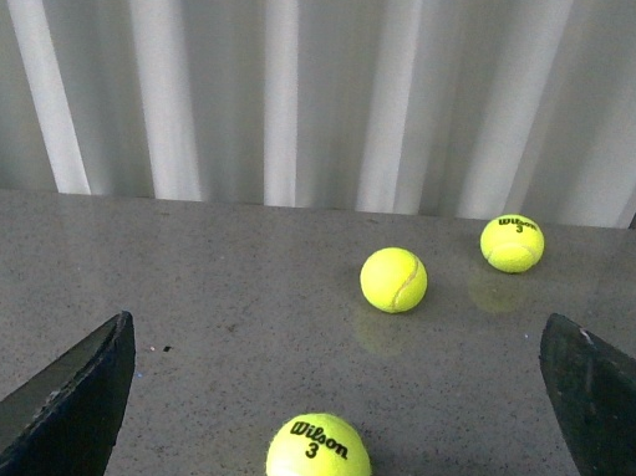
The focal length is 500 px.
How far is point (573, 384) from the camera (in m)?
0.09
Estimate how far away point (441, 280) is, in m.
0.56
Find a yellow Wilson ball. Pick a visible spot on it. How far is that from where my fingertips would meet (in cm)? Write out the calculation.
Where the fingertips would meet: pixel (331, 334), depth ≈ 10.2 cm
Yellow Wilson ball: pixel (316, 466), depth ≈ 30.3 cm
Forward = object depth − fingertip depth = 30.3 − 10.2 = 20.1 cm
Right of the fingertips ≈ 0.9 cm
Down from the fingertips ≈ 12.4 cm
Distance = √(forward² + right² + down²) = √(20.1² + 0.9² + 12.4²) = 23.6 cm
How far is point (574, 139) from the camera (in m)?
0.63
